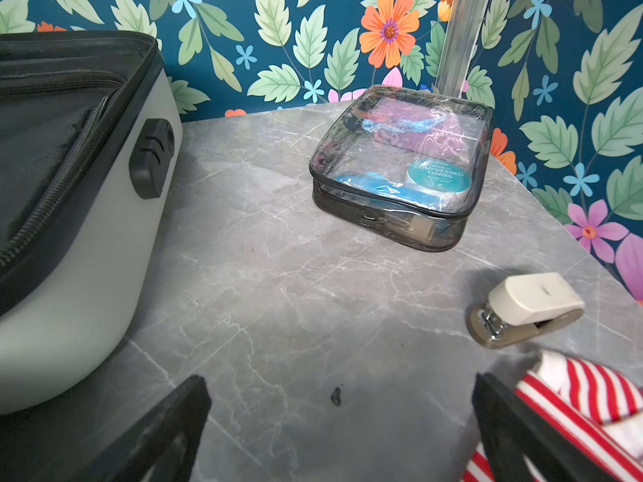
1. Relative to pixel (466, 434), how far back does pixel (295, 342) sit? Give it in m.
approximately 0.039 m
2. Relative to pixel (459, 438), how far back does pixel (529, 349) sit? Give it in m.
approximately 0.024 m
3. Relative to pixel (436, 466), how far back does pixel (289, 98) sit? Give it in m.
approximately 0.281 m
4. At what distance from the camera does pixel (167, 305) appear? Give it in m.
approximately 0.211 m
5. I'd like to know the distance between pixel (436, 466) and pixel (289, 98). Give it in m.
approximately 0.439 m
